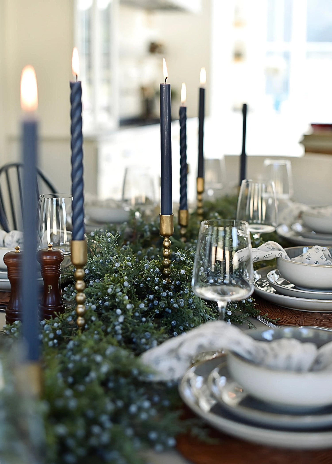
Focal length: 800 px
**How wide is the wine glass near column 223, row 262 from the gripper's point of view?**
0.085 m

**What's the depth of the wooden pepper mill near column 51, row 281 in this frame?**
1.315 m

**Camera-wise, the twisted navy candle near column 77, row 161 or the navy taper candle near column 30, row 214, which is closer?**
the navy taper candle

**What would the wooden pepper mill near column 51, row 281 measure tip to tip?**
0.119 m

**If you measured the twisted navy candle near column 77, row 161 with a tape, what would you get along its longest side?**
0.222 m

